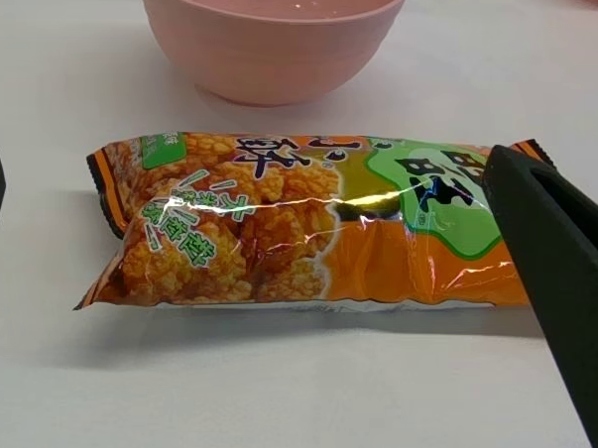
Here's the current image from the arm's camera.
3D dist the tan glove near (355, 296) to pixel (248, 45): no tan glove in view
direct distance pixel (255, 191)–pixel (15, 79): 21 centimeters
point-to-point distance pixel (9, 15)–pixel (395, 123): 27 centimeters
